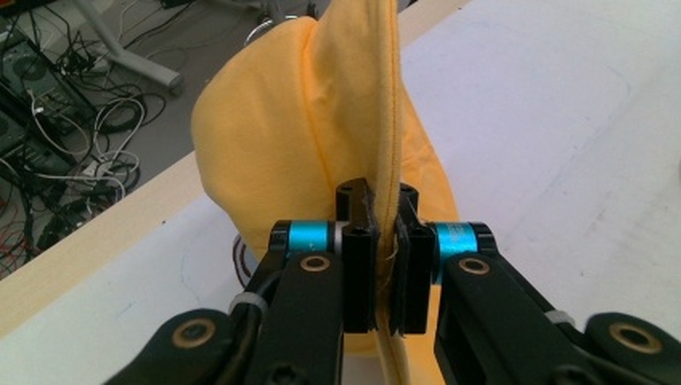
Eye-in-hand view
Question: Next: the spot at [230, 257] or the spot at [10, 129], which is closer to the camera?
Answer: the spot at [230, 257]

Question: How much more remote from the camera is the spot at [240, 263] than the spot at [338, 198]?
Answer: 6.0 inches

Question: Is the camera more than 5.4 inches away from the spot at [432, 100]?
Answer: yep

Question: What depth would a depth sensor at the camera report for the spot at [166, 98]?
Answer: 54.1 inches

Question: Not the pixel distance, the real one: how far is the spot at [230, 257] from the spot at [447, 125]?
Answer: 8.6 inches

Question: Quick one: depth of the spot at [447, 125]?
Answer: 12.5 inches

